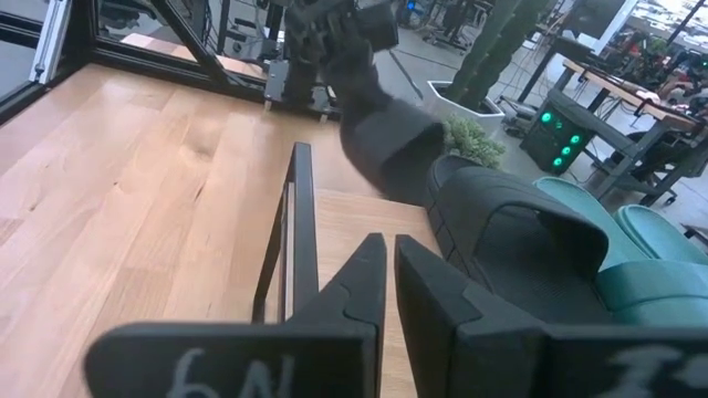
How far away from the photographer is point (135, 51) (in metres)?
0.639

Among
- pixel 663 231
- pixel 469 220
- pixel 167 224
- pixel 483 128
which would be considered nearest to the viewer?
pixel 469 220

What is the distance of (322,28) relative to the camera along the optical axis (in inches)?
15.72

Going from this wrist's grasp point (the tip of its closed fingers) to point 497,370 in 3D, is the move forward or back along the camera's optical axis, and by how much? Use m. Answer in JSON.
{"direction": "back", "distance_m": 0.062}

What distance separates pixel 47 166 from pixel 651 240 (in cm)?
60.4

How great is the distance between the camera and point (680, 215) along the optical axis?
3.434m

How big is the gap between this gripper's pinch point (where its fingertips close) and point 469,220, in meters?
0.133

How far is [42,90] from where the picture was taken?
494 millimetres

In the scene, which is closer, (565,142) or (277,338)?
(277,338)

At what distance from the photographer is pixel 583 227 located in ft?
0.752

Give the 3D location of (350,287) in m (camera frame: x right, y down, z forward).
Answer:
(-0.001, 0.017, 0.070)

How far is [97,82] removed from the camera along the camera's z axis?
55.8 centimetres

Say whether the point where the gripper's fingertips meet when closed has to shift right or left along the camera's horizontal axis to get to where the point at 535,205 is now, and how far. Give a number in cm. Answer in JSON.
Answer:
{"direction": "right", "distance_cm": 9.7}

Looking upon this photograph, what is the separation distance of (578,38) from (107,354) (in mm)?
5293

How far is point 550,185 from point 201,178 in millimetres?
397

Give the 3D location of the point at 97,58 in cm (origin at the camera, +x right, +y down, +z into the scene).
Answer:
(-42.8, -23.4, 59.6)

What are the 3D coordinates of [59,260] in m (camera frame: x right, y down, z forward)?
(-0.259, 0.054, 0.313)

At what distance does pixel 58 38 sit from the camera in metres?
0.522

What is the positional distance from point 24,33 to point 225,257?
0.524m

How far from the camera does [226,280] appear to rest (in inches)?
13.92

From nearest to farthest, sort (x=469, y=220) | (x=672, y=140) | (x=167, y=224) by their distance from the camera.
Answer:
(x=469, y=220) < (x=167, y=224) < (x=672, y=140)

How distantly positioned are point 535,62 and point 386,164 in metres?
4.961

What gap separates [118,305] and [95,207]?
0.128m

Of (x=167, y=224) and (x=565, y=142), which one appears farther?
(x=565, y=142)

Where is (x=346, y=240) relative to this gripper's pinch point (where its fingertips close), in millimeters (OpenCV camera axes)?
(-15, 9, 126)

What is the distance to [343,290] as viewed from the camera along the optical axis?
0.069 meters

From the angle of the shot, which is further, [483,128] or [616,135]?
[616,135]
